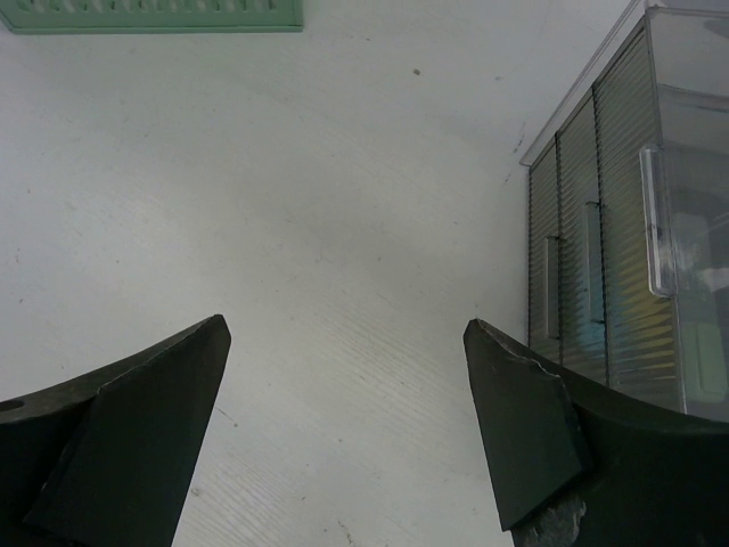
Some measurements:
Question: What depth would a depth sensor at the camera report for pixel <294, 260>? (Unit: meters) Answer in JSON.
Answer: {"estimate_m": 0.342}

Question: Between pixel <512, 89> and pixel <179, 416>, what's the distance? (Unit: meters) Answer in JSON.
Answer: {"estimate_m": 0.393}

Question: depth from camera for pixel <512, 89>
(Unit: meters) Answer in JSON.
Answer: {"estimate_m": 0.396}

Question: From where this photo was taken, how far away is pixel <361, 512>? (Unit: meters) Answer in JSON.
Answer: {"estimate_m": 0.293}

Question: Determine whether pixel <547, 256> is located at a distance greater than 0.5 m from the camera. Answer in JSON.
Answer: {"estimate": false}

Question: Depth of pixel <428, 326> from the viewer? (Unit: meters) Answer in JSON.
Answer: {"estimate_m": 0.331}

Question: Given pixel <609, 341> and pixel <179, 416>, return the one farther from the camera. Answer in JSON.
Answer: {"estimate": "pixel <609, 341>"}

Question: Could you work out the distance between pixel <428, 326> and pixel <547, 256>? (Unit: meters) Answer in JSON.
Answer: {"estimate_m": 0.096}

